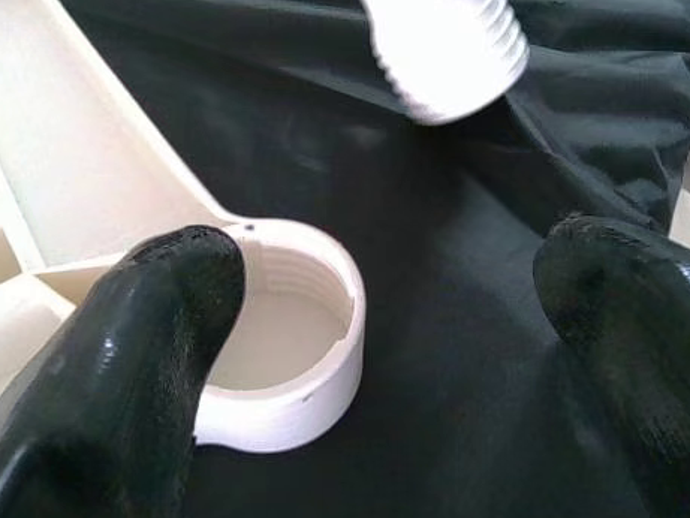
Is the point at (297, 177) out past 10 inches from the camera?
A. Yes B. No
B
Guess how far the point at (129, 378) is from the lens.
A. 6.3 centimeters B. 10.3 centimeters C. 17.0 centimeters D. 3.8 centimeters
A
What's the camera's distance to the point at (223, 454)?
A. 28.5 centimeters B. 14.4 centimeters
B
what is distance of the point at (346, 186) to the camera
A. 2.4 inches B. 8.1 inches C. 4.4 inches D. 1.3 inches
B
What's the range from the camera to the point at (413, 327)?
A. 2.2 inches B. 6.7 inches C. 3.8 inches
B
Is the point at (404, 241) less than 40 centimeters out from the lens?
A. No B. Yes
B
